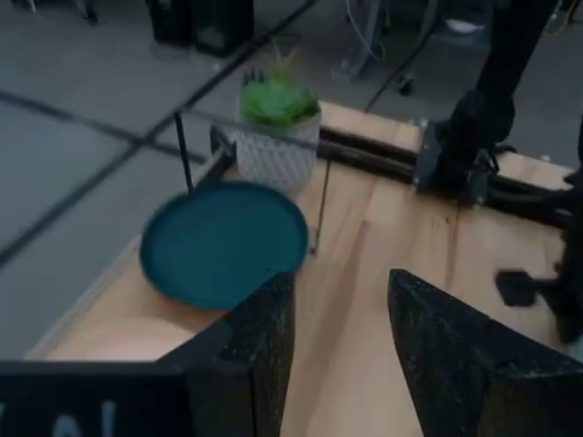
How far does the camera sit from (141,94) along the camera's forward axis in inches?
99.44

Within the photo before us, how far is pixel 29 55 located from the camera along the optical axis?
9.153 feet

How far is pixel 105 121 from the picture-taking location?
2.285 m

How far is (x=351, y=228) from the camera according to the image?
0.612 metres

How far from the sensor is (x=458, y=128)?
23.60 inches

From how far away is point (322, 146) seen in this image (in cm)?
73.3

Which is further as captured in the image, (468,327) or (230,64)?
(230,64)

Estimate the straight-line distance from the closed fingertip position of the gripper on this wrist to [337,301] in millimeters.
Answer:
421

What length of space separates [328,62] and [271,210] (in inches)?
107.42

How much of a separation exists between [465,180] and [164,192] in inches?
60.50

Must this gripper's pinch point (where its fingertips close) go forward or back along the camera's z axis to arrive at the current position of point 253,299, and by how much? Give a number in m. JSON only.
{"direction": "back", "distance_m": 0.022}

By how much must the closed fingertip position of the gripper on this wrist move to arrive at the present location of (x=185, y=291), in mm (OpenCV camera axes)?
(-129, 59, 319)

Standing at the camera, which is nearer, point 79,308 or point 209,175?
point 79,308

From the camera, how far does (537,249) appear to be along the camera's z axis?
600 millimetres

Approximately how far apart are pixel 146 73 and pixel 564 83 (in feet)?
10.296

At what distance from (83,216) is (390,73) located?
2258 millimetres

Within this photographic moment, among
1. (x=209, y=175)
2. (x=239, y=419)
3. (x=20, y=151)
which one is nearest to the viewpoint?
(x=239, y=419)

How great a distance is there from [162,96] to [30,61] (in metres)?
1.015

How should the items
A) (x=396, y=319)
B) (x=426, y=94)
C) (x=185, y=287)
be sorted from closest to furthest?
(x=396, y=319) → (x=185, y=287) → (x=426, y=94)

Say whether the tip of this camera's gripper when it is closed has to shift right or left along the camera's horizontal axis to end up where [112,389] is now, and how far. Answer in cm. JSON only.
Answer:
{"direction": "left", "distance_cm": 3.2}

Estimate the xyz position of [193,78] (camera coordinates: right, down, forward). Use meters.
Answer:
(-0.658, -0.950, 2.706)

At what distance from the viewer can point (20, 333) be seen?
1.365 meters

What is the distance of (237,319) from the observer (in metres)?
0.075

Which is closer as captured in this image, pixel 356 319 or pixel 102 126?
pixel 356 319

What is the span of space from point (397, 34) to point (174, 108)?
213.9cm

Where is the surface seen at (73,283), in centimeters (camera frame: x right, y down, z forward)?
(-82.0, 24.6, 151.8)

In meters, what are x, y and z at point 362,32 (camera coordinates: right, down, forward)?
(0.599, -1.560, 3.266)
